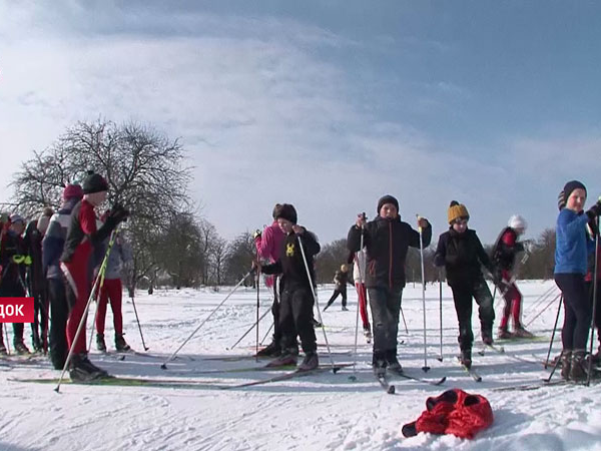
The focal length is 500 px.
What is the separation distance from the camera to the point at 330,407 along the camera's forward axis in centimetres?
406

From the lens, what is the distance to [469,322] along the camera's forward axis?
5.73 meters

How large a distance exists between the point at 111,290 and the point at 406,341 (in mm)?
4695

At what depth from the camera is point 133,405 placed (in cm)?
400

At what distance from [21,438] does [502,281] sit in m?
6.93

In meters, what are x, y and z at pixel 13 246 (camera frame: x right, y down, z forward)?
(-4.07, 0.29, 6.94)

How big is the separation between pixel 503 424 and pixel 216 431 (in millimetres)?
1936

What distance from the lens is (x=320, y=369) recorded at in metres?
5.60

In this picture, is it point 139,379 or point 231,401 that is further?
point 139,379

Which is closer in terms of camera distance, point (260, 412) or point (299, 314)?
point (260, 412)

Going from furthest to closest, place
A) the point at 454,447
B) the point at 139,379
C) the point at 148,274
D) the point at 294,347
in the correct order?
the point at 148,274, the point at 294,347, the point at 139,379, the point at 454,447

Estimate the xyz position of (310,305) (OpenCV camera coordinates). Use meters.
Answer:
(0.11, 0.91, 5.71)

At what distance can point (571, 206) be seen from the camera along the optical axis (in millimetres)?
4978

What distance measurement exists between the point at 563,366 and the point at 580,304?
0.62 m

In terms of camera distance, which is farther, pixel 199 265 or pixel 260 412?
pixel 199 265

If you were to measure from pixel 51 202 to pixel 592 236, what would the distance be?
22.0 m

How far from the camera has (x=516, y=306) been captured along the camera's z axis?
8243 millimetres

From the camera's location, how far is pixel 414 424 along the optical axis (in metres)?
3.29

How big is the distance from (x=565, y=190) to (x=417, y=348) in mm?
3299

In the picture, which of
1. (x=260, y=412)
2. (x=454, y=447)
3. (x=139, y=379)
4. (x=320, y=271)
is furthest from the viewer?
(x=320, y=271)

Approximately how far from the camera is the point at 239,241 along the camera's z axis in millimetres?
61090

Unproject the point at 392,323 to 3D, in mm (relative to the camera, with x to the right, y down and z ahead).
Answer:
(976, 1045, 5369)

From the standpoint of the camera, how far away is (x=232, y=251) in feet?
208
